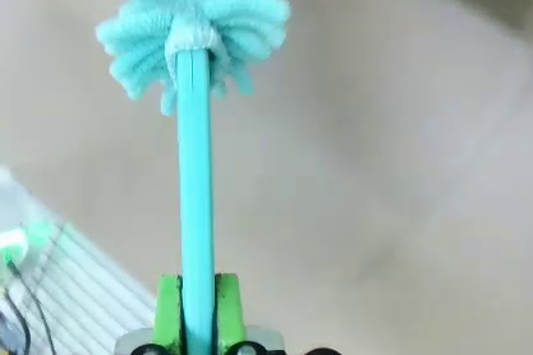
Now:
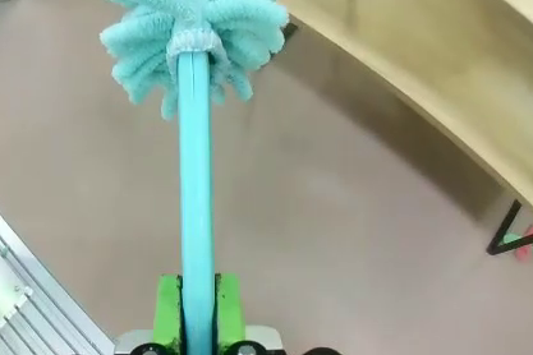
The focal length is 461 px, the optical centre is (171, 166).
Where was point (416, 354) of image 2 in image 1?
[461, 226]
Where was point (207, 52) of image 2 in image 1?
moved
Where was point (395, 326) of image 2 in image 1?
[426, 191]
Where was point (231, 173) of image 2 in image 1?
hidden
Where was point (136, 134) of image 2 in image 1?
[87, 32]
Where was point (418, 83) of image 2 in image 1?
out of view
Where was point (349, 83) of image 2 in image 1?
out of view
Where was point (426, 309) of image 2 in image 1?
[465, 162]
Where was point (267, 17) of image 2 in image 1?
moved
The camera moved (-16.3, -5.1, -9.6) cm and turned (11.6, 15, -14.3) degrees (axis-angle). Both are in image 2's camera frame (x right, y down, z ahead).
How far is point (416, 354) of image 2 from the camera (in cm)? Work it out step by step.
In image 1: (461, 226)
Lens distortion: too large to triangulate
Estimated depth ≈ 46.4 cm
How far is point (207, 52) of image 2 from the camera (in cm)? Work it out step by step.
In image 1: it moved, so can't triangulate
Estimated depth ≈ 13.4 cm
